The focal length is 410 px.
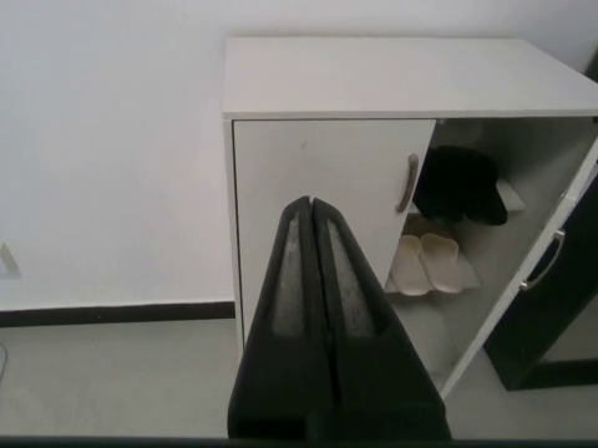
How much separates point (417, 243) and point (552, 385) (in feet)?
1.807

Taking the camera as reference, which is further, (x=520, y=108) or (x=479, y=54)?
(x=479, y=54)

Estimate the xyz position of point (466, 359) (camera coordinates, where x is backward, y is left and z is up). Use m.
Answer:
(-0.863, -0.343, -0.278)

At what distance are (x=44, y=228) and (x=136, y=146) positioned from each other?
11.79 inches

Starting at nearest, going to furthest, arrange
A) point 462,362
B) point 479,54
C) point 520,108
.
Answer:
point 520,108 < point 479,54 < point 462,362

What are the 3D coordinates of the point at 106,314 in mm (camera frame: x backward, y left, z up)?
(-1028, 495, -231)

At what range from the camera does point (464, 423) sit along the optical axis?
0.959 meters

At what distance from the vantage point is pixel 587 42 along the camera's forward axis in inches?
28.50

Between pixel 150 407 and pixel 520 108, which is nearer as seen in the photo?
pixel 520 108

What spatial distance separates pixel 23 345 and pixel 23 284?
17.9 centimetres

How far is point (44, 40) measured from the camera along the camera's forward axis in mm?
607

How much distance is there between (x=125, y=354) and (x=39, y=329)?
0.248 meters

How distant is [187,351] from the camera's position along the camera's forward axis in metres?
1.020

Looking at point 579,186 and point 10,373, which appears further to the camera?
point 10,373

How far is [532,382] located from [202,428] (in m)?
0.782

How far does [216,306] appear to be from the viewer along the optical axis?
3.472 ft

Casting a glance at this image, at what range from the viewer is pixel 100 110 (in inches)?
27.03

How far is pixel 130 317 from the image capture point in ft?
3.429

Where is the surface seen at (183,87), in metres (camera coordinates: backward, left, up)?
(-0.680, 0.193, 0.228)

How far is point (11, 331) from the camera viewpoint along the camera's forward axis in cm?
101.8

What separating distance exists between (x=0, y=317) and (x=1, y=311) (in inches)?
1.05

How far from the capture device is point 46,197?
786 millimetres

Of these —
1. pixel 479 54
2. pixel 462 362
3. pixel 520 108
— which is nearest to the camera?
pixel 520 108
